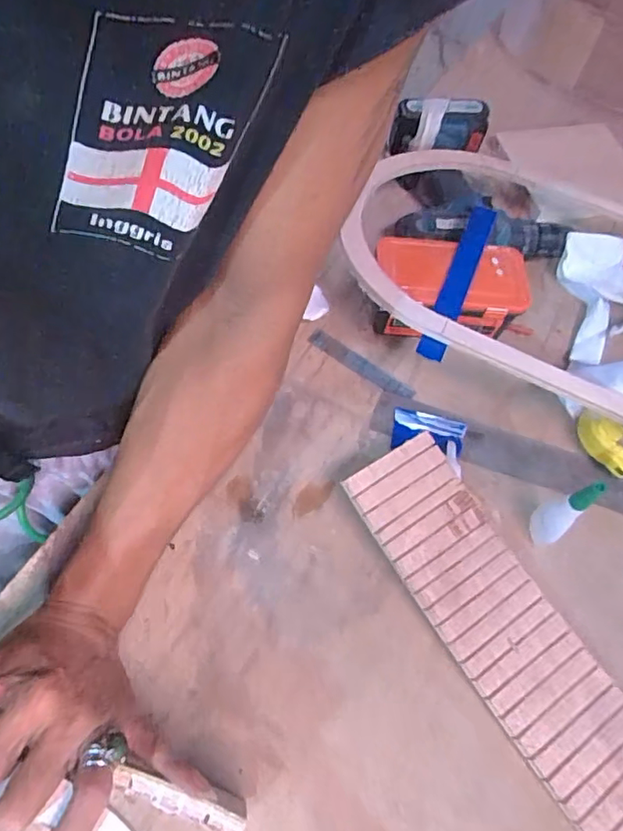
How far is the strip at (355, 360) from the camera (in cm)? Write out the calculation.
Endpoints: (311, 334), (411, 399)
Real span ≈ 12.2 cm
Span in the image = √((411 − 311)² + (399 − 334)²) = 119 px
Focal length ≈ 560 px
Depth = focal length × real span / span in the image = 560 × 12.2 / 119 = 57.4 cm
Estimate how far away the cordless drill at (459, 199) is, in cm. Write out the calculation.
Endpoints: (389, 229), (571, 229)
Real span ≈ 20.9 cm
Span in the image = 571 − 389 = 182 px
Depth = focal length × real span / span in the image = 560 × 20.9 / 182 = 64.3 cm
